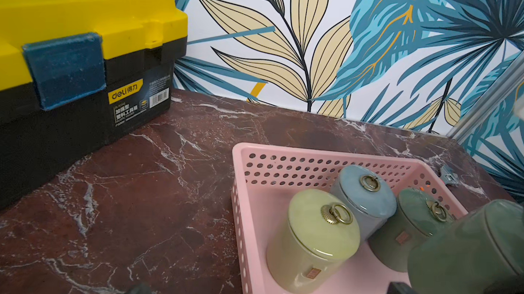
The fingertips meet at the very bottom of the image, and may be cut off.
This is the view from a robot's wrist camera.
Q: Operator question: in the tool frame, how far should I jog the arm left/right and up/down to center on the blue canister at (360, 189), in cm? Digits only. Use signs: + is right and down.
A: [11.4, 8.5]
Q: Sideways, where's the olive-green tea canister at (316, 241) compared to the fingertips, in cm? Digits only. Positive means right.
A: 4.6
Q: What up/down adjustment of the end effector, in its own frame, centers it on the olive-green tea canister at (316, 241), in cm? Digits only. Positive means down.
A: 8.8
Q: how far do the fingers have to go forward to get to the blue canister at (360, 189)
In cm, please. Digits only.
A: 18.9
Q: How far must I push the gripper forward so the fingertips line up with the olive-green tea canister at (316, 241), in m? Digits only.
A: 0.112
